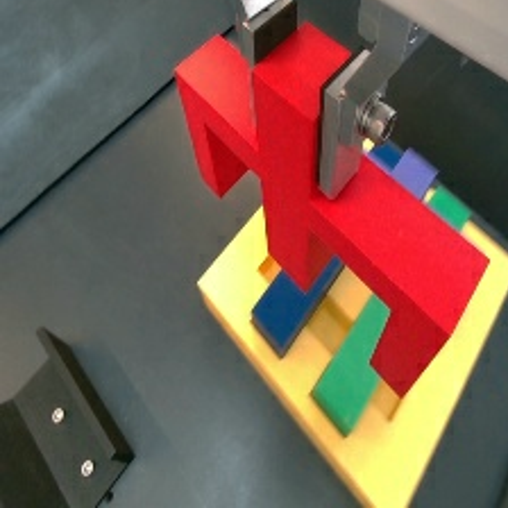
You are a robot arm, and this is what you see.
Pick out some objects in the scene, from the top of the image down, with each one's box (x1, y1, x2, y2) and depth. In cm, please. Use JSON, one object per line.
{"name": "blue block", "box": [370, 143, 401, 172], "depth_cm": 37.0}
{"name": "purple block", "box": [392, 150, 438, 200], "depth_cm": 30.7}
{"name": "green block", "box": [429, 186, 472, 231], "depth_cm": 35.3}
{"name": "blue block", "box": [252, 259, 342, 356], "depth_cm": 30.7}
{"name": "green block", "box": [313, 297, 390, 435], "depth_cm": 28.7}
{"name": "black metal bracket", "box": [0, 329, 134, 508], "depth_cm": 33.2}

